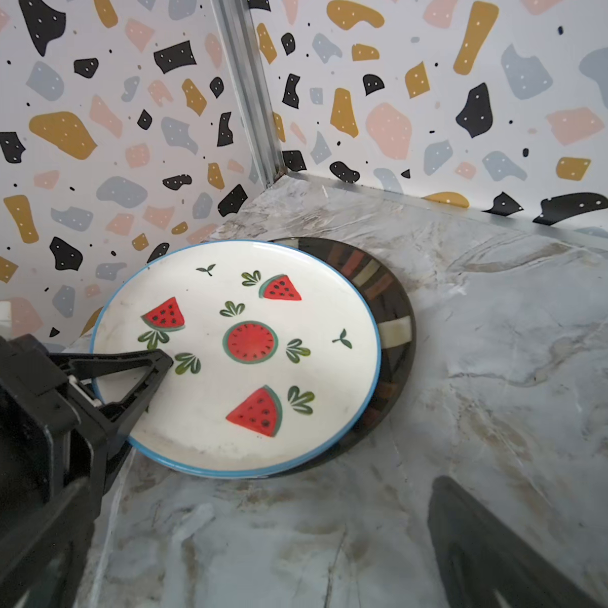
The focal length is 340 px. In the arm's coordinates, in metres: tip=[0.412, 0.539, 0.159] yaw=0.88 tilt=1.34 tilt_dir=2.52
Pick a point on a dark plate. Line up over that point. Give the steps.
Dark plate: at (389, 306)
Where the gripper would land: (327, 601)
Gap right in the picture ≈ 0.078 m
Gap up in the picture ≈ 0.160 m
Picture right, in the arm's axes = (cos(yaw), sin(yaw)) = (cos(0.88), sin(0.88)) = (0.637, 0.771)
Picture up, in the arm's axes = (-sin(yaw), cos(yaw)) = (-0.771, 0.637)
Move = gap right · picture right + gap up · picture up = 0.078 · (0.637, 0.771) + 0.160 · (-0.771, 0.637) = (-0.074, 0.162) m
Target = tip + move = (0.412, 0.539) + (-0.074, 0.162) = (0.338, 0.701) m
Distance to move = √((-0.074)² + 0.162²) = 0.178 m
Lined up to begin with (within 0.02 m)? 0.178 ≥ 0.02, so no
